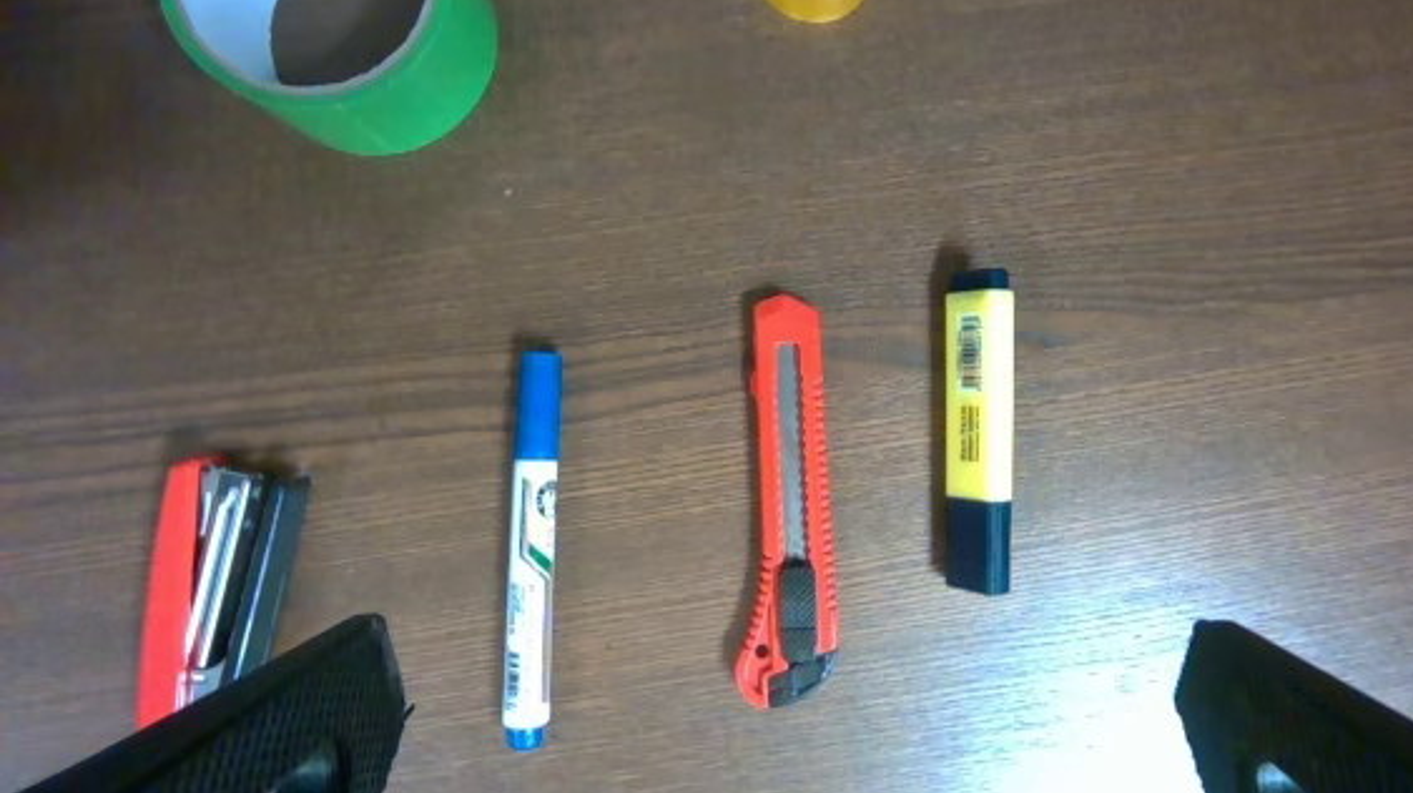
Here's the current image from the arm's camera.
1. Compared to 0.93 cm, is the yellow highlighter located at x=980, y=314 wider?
yes
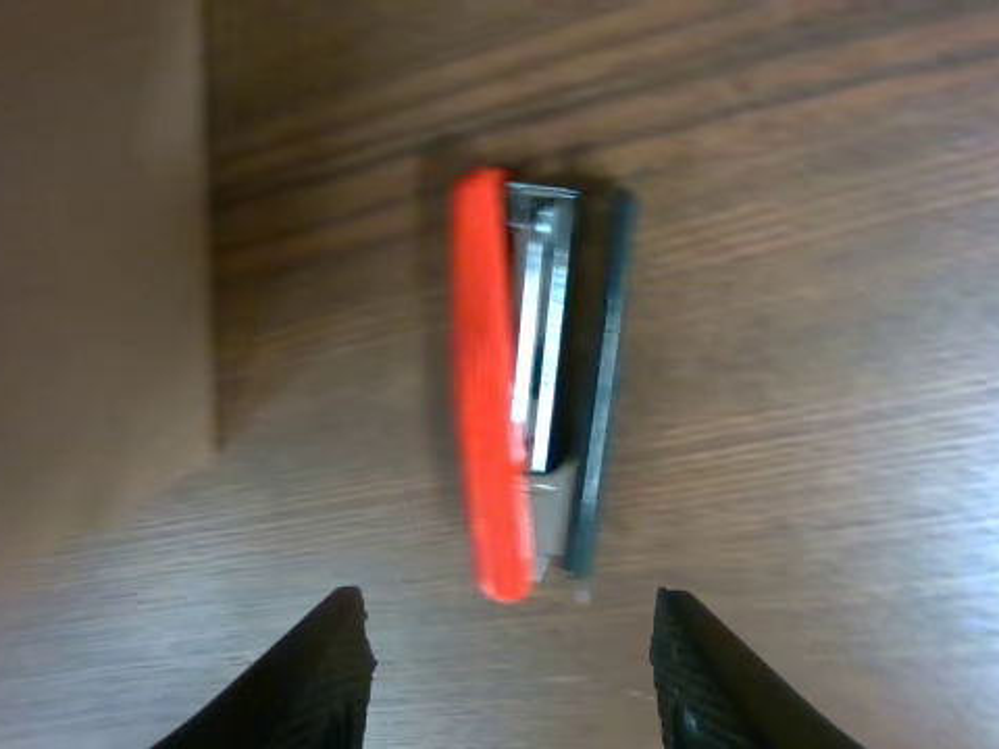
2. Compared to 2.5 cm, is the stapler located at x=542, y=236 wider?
yes
